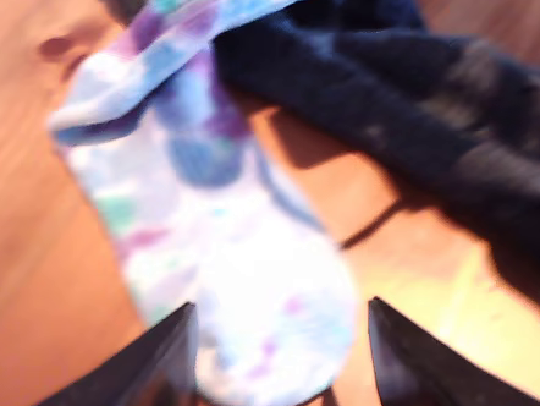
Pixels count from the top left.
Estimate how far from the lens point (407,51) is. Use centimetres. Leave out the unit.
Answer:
21.2
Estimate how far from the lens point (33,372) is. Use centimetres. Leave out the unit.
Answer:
19.9
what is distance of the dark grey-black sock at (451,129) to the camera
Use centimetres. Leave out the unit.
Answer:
19.8
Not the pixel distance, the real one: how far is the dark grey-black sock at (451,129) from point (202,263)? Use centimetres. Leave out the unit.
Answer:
10.1
